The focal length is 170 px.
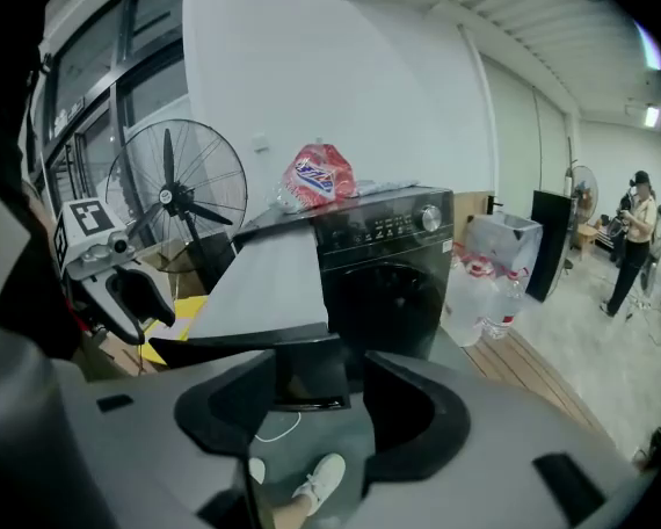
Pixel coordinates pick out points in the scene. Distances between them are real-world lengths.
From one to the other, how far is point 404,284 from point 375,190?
11.98 inches

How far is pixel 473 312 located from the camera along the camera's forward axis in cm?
83.3

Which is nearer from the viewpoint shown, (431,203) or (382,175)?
(431,203)

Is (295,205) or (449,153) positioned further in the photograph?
(449,153)

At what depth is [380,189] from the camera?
537 mm

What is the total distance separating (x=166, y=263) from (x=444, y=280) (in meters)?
1.501

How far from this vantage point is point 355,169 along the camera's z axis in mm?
1069

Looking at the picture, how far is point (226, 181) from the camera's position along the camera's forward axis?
74.2 cm

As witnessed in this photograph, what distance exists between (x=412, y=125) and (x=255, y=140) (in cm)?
105.4

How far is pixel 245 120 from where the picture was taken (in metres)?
0.807

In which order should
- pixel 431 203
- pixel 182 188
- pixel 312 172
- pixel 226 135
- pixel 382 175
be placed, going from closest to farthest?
1. pixel 431 203
2. pixel 312 172
3. pixel 182 188
4. pixel 226 135
5. pixel 382 175

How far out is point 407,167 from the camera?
111.5cm

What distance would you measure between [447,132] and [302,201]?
142.9 cm

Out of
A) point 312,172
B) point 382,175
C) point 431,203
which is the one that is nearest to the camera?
point 431,203

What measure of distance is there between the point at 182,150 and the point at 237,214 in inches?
17.61

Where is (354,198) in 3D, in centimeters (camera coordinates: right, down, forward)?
(7.2, -19.5, 50.4)

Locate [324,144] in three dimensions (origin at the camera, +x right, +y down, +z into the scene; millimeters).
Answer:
(-15, -366, 474)

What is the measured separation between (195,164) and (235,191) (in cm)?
26.6

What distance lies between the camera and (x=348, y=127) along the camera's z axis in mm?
946

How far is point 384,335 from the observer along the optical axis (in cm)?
51.4

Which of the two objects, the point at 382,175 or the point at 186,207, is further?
the point at 382,175

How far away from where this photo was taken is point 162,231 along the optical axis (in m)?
1.147

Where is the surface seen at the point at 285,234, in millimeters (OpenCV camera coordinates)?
(-107, -72, 407)
